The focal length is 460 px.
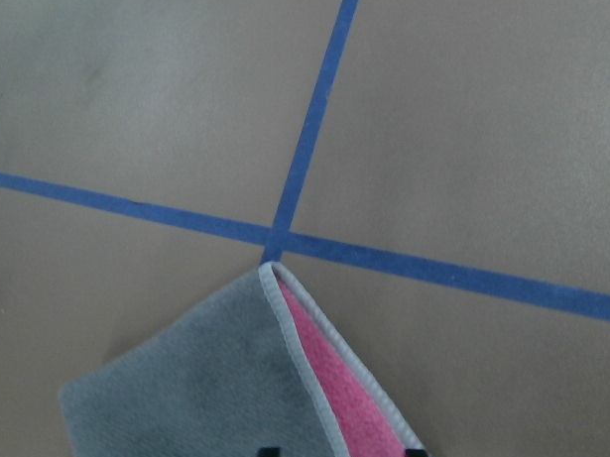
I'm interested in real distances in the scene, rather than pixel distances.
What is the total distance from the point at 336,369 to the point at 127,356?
0.109 metres

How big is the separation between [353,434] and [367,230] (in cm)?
8.8

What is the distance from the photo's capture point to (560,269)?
0.603 feet

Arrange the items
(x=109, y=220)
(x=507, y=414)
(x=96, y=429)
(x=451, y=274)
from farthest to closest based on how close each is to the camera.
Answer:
(x=109, y=220)
(x=96, y=429)
(x=451, y=274)
(x=507, y=414)

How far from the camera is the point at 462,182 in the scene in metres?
0.209

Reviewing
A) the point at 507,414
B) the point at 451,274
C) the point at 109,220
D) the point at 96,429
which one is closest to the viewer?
the point at 507,414

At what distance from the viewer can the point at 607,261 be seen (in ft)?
0.589

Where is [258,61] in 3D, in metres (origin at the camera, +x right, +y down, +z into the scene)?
(-0.028, -0.101, 0.275)

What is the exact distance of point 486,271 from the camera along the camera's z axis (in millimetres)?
192

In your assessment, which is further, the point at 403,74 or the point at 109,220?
the point at 109,220

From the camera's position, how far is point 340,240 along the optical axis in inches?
8.59

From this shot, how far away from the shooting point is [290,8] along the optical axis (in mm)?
282

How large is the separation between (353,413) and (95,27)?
12.89 inches

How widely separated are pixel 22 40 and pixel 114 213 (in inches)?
8.27

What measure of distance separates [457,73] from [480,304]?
116 mm

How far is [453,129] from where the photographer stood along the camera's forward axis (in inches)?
8.64

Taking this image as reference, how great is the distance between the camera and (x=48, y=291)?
26.7 centimetres

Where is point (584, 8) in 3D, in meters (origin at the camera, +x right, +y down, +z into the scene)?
(0.135, -0.106, 0.219)

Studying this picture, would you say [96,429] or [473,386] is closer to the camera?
[473,386]

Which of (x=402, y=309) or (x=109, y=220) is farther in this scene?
(x=109, y=220)

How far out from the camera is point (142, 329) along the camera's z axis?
9.35 inches

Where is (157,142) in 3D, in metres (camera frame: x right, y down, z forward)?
(-0.091, -0.053, 0.280)

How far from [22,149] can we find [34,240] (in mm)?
78
